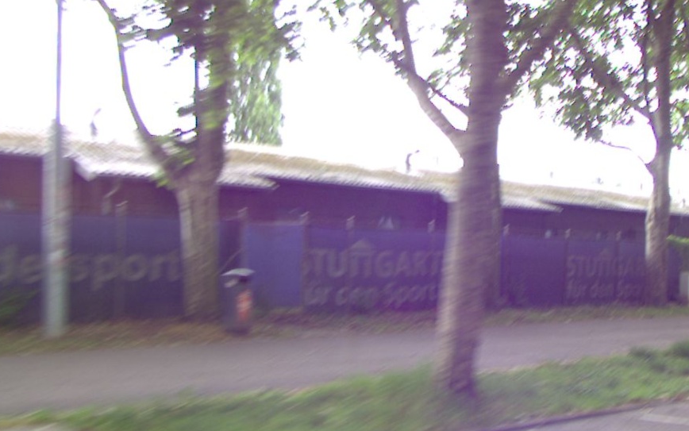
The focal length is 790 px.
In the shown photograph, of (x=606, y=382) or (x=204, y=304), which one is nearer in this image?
(x=606, y=382)

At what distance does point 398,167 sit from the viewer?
1123 inches

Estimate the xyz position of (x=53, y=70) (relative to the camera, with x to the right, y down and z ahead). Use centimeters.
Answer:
(-457, -220, 1329)

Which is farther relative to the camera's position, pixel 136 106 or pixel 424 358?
pixel 136 106

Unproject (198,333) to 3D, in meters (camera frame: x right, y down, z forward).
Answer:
(-2.45, 1.94, 13.67)

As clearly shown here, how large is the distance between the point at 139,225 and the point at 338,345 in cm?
467

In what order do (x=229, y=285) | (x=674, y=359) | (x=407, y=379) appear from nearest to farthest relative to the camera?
(x=407, y=379) → (x=674, y=359) → (x=229, y=285)

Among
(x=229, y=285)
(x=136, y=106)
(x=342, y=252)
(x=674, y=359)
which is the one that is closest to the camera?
(x=674, y=359)

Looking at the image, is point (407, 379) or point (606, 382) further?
point (606, 382)

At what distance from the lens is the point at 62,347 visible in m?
12.3

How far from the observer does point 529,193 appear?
28327mm

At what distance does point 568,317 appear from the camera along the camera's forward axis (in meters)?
18.4

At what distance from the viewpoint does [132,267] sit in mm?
15255

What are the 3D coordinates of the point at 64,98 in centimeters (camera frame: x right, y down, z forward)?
(-444, -178, 1340)

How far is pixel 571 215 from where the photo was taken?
29.8 meters

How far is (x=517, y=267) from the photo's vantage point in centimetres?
2096

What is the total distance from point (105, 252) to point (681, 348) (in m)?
10.5

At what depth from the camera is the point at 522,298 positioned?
2089 centimetres

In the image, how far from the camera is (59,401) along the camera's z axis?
8.44m

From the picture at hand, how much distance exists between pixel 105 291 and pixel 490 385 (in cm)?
824

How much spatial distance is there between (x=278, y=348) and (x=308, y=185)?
35.8 ft

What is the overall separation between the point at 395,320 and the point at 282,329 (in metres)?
2.86

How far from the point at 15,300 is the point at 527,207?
1672cm
